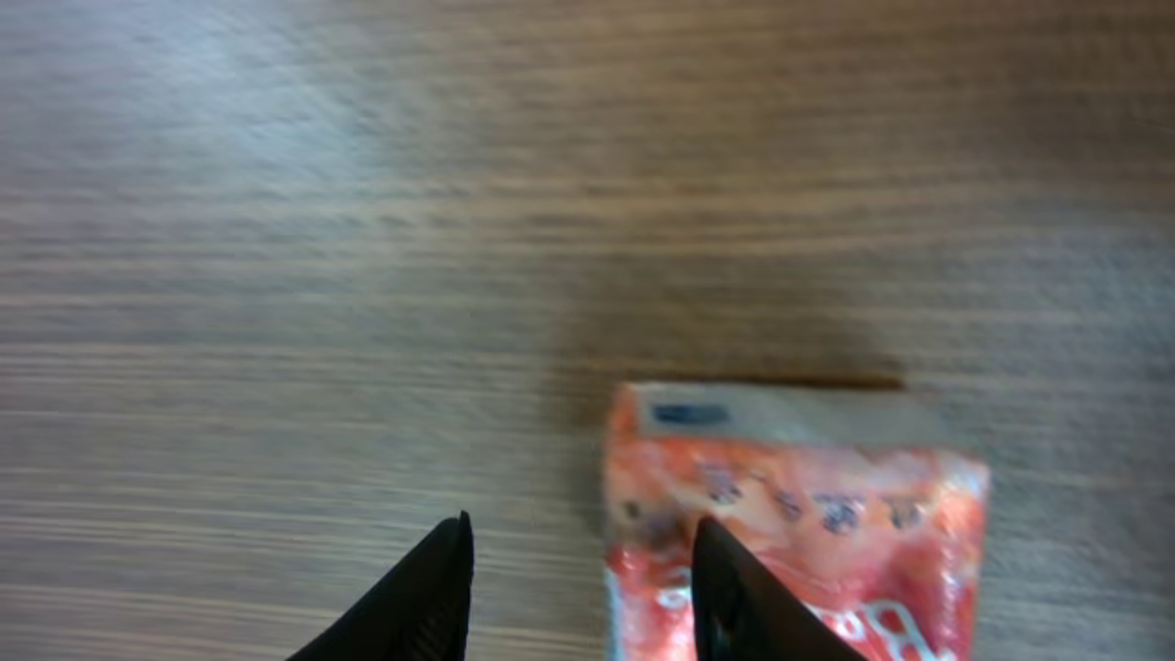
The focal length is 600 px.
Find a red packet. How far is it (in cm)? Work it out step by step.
Location: (810, 465)
Endpoints: (608, 522), (983, 522)
Apparent span = 983 - 608 = 375 px
True span ~ 5.5 cm
Distance from the camera = focal length * true span / apparent span = 600 * 5.5 / 375 = 8.8 cm
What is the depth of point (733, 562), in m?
0.075
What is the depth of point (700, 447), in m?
0.090
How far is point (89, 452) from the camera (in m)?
0.135
